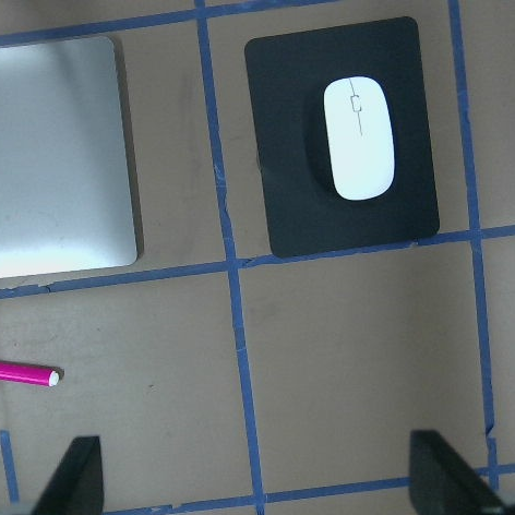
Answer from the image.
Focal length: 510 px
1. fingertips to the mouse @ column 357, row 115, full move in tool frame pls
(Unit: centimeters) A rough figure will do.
right 12cm, up 16cm, forward 32cm
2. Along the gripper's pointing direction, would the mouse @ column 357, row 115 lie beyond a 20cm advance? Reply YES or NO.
YES
